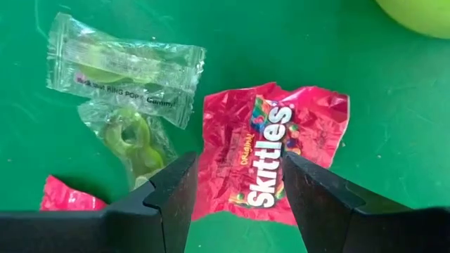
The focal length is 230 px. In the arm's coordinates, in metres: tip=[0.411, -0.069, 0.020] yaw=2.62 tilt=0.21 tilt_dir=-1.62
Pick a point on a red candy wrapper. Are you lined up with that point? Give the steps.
Red candy wrapper: pixel (264, 121)
Where the gripper would land: (245, 158)
Gap right in the picture ≈ 0.008 m
Gap up in the picture ≈ 0.020 m
Picture right, in the arm's axes = (cos(yaw), sin(yaw)) = (cos(2.62), sin(2.62)) = (-0.867, 0.498)
Picture up, in the arm's axes = (-sin(yaw), cos(yaw)) = (-0.498, -0.867)
Move = gap right × picture right + gap up × picture up = 0.008 × (-0.867, 0.498) + 0.020 × (-0.498, -0.867) = (-0.017, -0.013) m
Target = tip + move = (0.411, -0.069) + (-0.017, -0.013) = (0.394, -0.082) m
Length of the move = √((-0.017)² + (-0.013)²) = 0.021 m
Lined up (within 0.02 m)? 0.021 ≥ 0.02, so no
